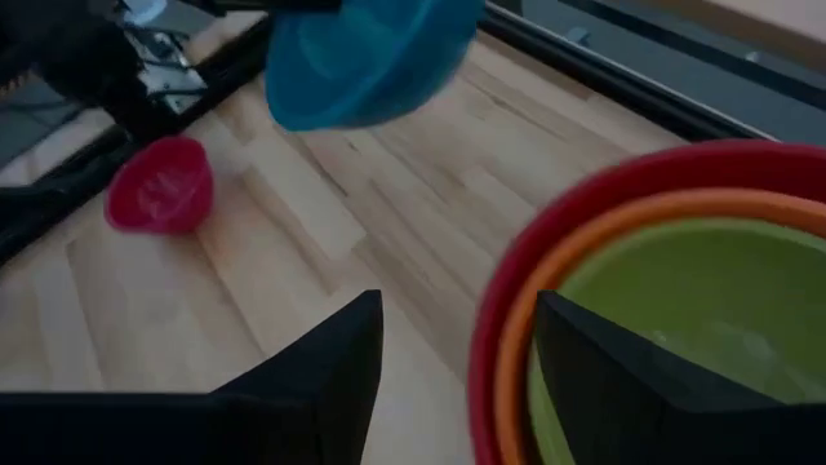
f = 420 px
From the camera's view, the yellow-green bowl at (683,297) is located, with respect to the hand, on the right.
For the yellow-green bowl at (683,297) to get to the orange bowl at (542,279), it must be dragged across the image to the left.
